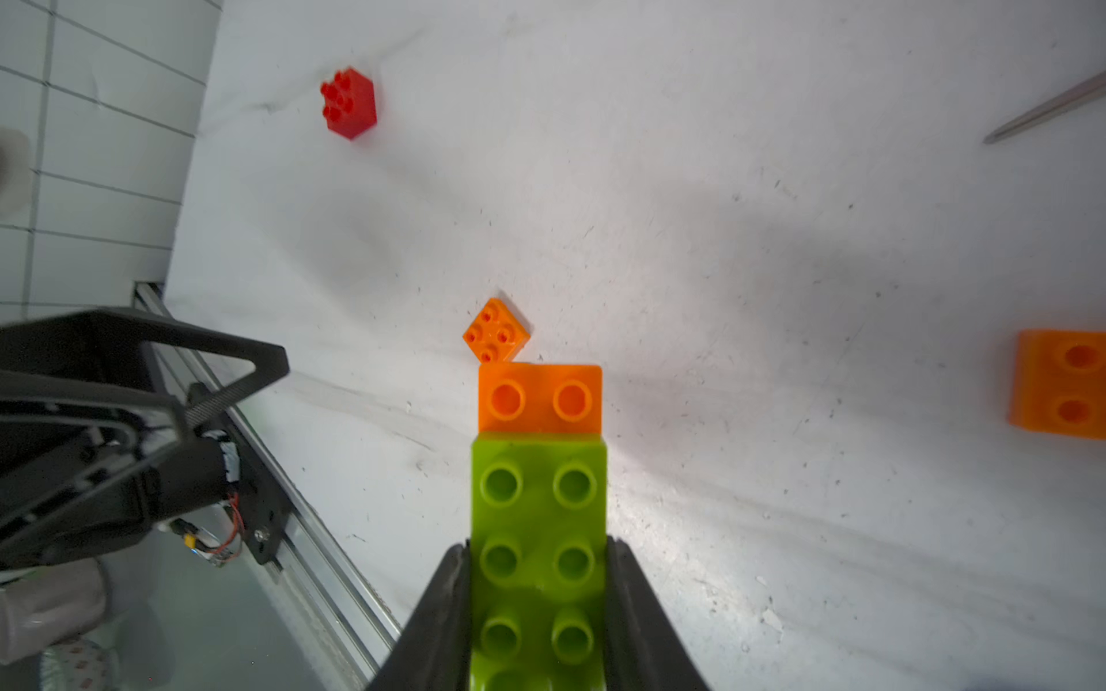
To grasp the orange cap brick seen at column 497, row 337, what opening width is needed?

3.3 cm

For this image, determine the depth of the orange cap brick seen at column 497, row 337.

22.4 cm

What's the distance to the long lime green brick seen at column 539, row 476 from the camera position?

8.4 cm

